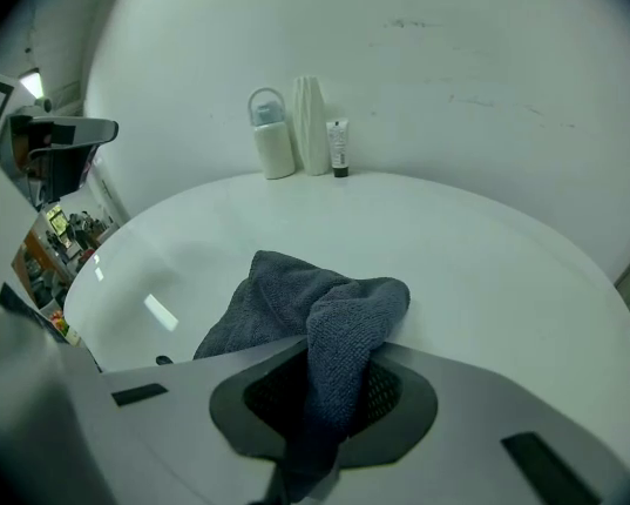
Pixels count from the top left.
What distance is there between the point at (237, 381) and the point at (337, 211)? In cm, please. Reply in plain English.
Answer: About 23.8 centimetres apart.
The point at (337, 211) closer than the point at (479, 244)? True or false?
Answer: False
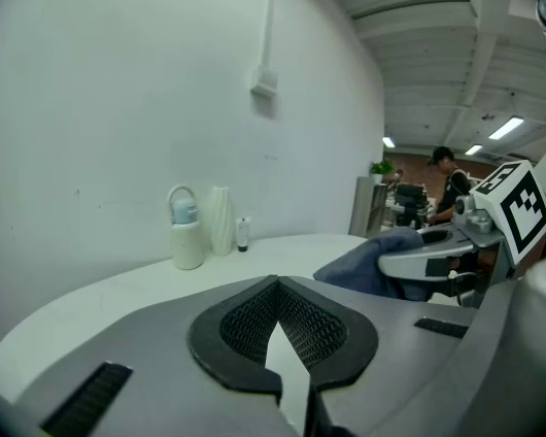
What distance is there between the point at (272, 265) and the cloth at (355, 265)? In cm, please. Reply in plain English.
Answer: About 32.1 centimetres apart.
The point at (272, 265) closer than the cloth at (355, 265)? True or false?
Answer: False
